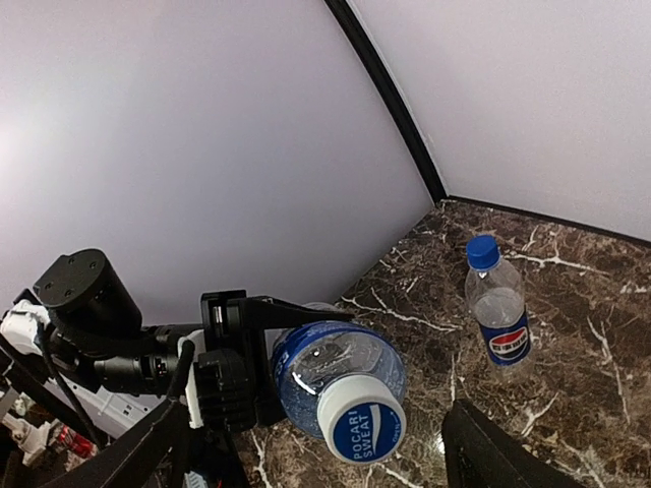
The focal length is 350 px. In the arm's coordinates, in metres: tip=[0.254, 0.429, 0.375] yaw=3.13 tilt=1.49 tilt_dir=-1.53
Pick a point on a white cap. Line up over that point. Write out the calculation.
White cap: pixel (362, 422)
Where the gripper would land: (358, 454)
Error right in the picture ≈ 0.006 m
Error up in the picture ≈ 0.009 m
Picture right, in the arm's axes = (cos(yaw), sin(yaw)) = (cos(3.13), sin(3.13)) = (-1.000, 0.012)
Picture up, in the arm's axes = (-sin(yaw), cos(yaw)) = (-0.012, -1.000)
Move = error right · picture right + error up · picture up = 0.006 · (-1.000, 0.012) + 0.009 · (-0.012, -1.000) = (-0.006, -0.009) m
Target = tip + move = (0.254, 0.429) + (-0.006, -0.009) = (0.248, 0.420) m
Distance to move = √((-0.006)² + (-0.009)²) = 0.011 m
Lined up already (within 0.02 m)? 0.011 < 0.02, so yes
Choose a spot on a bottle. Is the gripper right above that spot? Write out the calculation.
Bottle: pixel (340, 378)
Where the gripper would land: (358, 454)
Error right in the picture ≈ 0.000 m
Error up in the picture ≈ 0.030 m
Picture right, in the arm's axes = (cos(yaw), sin(yaw)) = (cos(3.13), sin(3.13)) = (-1.000, 0.012)
Picture up, in the arm's axes = (-sin(yaw), cos(yaw)) = (-0.012, -1.000)
Move = error right · picture right + error up · picture up = 0.000 · (-1.000, 0.012) + 0.030 · (-0.012, -1.000) = (0.000, -0.030) m
Target = tip + move = (0.254, 0.429) + (0.000, -0.030) = (0.254, 0.399) m
Distance to move = √(0.000² + (-0.030)²) = 0.030 m
Lined up (within 0.02 m)? 0.030 ≥ 0.02, so no
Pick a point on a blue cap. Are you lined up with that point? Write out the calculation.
Blue cap: pixel (482, 249)
Where the gripper would land: (358, 454)
Error right in the picture ≈ 0.099 m
Error up in the picture ≈ 0.195 m
Picture right, in the arm's axes = (cos(yaw), sin(yaw)) = (cos(3.13), sin(3.13)) = (-1.000, 0.012)
Picture up, in the arm's axes = (-sin(yaw), cos(yaw)) = (-0.012, -1.000)
Move = error right · picture right + error up · picture up = 0.099 · (-1.000, 0.012) + 0.195 · (-0.012, -1.000) = (-0.101, -0.194) m
Target = tip + move = (0.254, 0.429) + (-0.101, -0.194) = (0.153, 0.235) m
Distance to move = √((-0.101)² + (-0.194)²) = 0.219 m
Lined up (within 0.02 m)? 0.219 ≥ 0.02, so no
